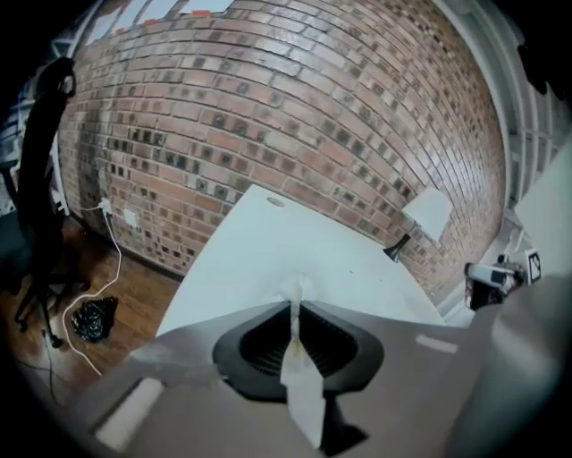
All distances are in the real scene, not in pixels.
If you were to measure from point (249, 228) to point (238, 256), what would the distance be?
0.251ft

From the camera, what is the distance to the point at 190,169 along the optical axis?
413mm

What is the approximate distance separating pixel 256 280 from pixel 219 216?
1.530 ft

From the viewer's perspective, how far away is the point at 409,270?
2.767 feet

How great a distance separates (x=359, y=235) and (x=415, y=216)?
253mm

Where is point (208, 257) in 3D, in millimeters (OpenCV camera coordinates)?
(-102, 29, 153)

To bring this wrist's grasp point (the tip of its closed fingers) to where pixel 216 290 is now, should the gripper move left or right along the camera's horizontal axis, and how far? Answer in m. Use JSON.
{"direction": "left", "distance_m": 0.086}

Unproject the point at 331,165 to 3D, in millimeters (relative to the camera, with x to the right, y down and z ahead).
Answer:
(148, -247, 452)

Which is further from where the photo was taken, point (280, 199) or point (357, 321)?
point (280, 199)

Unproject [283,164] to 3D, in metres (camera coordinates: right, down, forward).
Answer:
(-0.024, -0.243, 0.441)

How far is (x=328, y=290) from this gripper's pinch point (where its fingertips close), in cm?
11.6

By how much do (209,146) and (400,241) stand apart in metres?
0.888

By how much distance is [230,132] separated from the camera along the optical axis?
0.367m

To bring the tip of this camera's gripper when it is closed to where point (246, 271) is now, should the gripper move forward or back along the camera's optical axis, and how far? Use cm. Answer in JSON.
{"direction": "forward", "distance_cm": 5.4}

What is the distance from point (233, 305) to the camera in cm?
12.2

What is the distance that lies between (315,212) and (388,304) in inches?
15.48

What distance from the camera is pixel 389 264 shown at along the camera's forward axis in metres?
0.463

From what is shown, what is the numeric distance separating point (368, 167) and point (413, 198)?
12.96 inches

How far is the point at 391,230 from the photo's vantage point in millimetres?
625

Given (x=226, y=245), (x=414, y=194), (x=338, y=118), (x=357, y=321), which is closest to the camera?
(x=357, y=321)

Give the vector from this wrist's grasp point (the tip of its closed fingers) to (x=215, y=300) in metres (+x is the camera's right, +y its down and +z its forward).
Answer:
(-0.083, 0.013, 0.008)

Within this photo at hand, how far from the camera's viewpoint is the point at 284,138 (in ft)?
1.292

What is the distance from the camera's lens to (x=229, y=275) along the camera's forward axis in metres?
0.149

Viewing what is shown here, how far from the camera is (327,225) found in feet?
1.510

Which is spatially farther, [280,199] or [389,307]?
[280,199]

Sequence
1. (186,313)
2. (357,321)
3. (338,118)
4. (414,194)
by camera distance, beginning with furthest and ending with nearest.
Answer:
(414,194) > (338,118) > (186,313) > (357,321)

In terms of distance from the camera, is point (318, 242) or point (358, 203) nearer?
point (318, 242)
